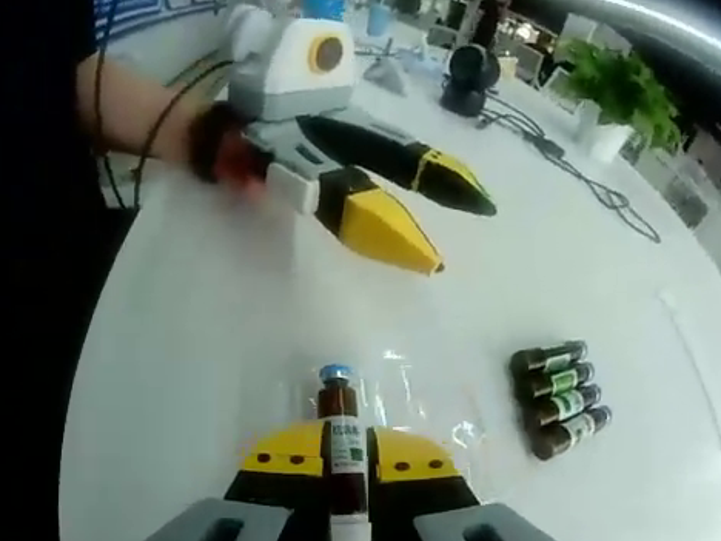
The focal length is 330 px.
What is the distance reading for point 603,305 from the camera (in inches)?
10.03

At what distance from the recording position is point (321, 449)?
0.084 m

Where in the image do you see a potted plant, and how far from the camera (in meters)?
(612,91), 0.491 meters

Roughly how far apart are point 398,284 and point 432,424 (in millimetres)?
99

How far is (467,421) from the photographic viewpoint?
16.4cm

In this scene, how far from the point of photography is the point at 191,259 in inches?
8.07

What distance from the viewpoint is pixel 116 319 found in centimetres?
16.1

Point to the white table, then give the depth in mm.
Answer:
(205, 352), 164 mm

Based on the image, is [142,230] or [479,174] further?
[479,174]

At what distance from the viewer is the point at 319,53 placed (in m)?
0.162

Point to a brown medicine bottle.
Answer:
(341, 420)

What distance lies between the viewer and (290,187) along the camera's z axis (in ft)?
0.508

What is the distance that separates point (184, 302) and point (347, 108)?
17.3 centimetres

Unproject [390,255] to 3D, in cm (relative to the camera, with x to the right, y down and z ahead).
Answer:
(1.3, -0.7, 14.3)

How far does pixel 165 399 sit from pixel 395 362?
0.428 ft

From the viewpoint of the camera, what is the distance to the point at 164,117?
226 mm

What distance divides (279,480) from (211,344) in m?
0.118

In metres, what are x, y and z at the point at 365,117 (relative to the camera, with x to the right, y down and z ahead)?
(0.004, -0.108, 0.213)

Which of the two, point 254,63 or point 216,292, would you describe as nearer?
point 254,63

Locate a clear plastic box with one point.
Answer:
[412,399]
